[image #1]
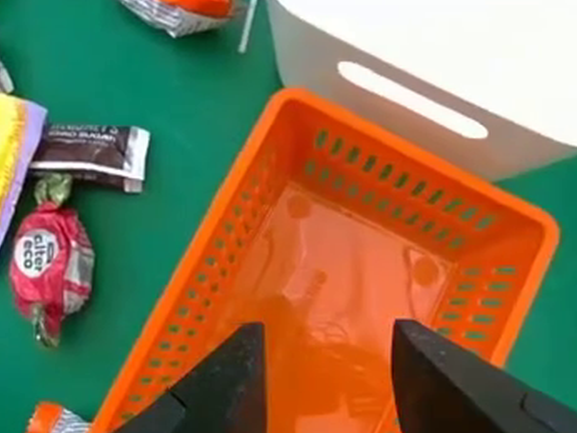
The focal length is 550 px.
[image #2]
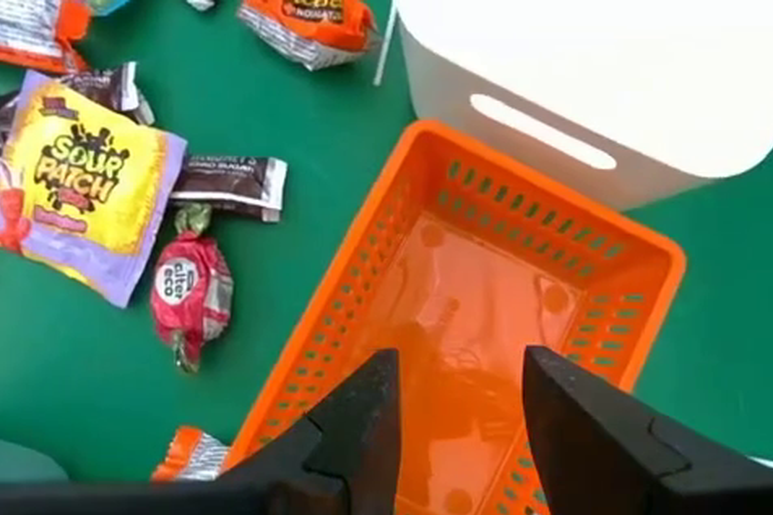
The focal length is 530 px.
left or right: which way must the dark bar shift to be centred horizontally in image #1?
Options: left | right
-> right
